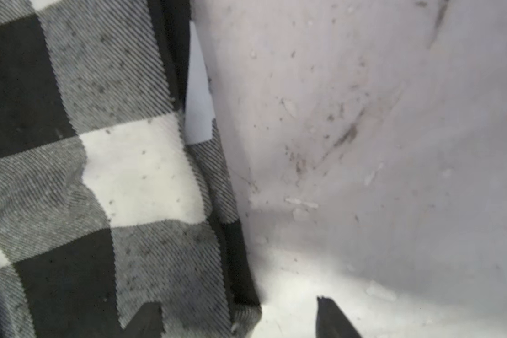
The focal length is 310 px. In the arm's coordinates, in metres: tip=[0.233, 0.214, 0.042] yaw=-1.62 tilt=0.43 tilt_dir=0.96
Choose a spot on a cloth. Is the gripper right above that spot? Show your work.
Cloth: at (22, 197)
Going straight down, the gripper lands at: (258, 262)
Offset right in the image ≈ -0.079 m
Offset up in the image ≈ 0.026 m
Image right, in the arm's axes = (cos(yaw), sin(yaw)) = (cos(-1.62), sin(-1.62)) = (-0.049, -0.999)
Image up, in the arm's axes = (-sin(yaw), cos(yaw)) = (0.999, -0.049)
Move = offset right × image right + offset up × image up = -0.079 × (-0.049, -0.999) + 0.026 × (0.999, -0.049) = (0.030, 0.078) m
New position = tip + move = (0.233, 0.214) + (0.030, 0.078) = (0.263, 0.292) m
Distance to move = √(0.030² + 0.078²) = 0.084 m
Lined up (within 0.02 m)? 0.084 ≥ 0.02, so no
